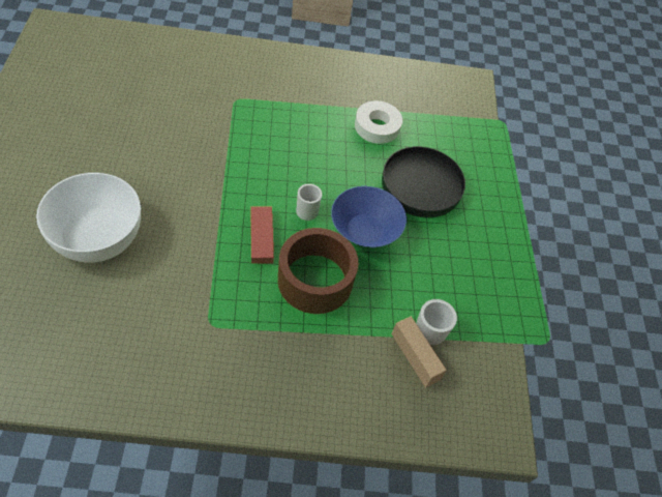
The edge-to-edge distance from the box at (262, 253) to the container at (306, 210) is 3 centimeters.
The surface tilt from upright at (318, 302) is 0 deg.
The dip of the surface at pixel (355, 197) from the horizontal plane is 51 deg.
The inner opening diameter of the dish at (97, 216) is 11 centimeters.
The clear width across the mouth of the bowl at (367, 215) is 10 centimeters.
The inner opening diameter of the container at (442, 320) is 4 centimeters.
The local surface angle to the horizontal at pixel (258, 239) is 0 deg.
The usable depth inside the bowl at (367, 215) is 3 centimeters.
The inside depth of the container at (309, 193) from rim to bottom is 3 centimeters.
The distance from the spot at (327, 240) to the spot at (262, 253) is 8 centimeters.
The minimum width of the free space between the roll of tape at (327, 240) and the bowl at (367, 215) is 1 centimeter.
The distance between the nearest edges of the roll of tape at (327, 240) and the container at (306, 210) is 5 centimeters.
